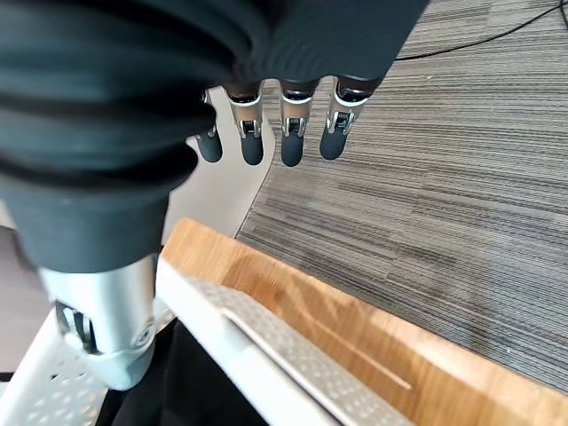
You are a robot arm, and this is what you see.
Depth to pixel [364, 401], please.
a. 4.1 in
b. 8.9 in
a
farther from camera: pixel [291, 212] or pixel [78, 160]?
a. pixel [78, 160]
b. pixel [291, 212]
b
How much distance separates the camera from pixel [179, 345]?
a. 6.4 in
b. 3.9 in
a
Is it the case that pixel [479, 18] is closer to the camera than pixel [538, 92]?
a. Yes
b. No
b
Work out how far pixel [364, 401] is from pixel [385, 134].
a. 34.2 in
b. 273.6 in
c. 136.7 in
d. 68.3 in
a
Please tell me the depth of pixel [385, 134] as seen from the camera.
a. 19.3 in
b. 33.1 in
b
